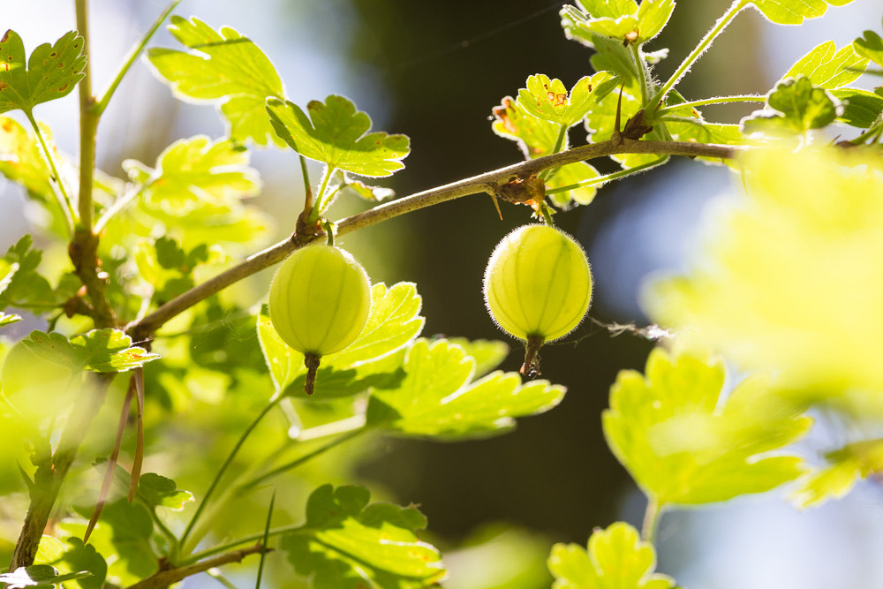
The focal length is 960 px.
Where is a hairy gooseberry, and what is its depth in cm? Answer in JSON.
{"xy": [537, 286], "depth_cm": 13.1}
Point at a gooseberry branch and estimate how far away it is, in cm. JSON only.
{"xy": [422, 203], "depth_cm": 12.6}
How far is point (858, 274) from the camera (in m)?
0.075
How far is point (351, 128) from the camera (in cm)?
13.0
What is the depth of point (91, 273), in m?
0.151
